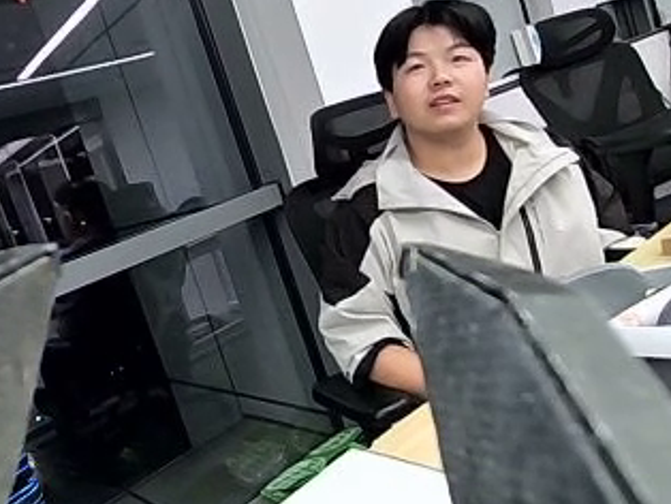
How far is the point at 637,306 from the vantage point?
2.286ft

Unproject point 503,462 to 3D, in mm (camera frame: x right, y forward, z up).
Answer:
(18, 76, -23)

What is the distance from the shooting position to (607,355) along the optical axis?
0.233 ft

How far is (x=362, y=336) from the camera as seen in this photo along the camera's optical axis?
3.627 ft

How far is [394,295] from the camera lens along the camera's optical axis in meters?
1.111

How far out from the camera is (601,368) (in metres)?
0.069

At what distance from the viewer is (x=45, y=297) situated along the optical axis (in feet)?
0.303

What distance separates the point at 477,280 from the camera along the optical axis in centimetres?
8.4

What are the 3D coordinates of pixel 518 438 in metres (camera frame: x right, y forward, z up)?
(0.018, 0.073, -0.019)

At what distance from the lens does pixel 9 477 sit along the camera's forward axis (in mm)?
82

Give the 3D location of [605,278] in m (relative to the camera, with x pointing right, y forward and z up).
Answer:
(0.287, 0.768, -0.027)

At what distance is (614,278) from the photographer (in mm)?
763
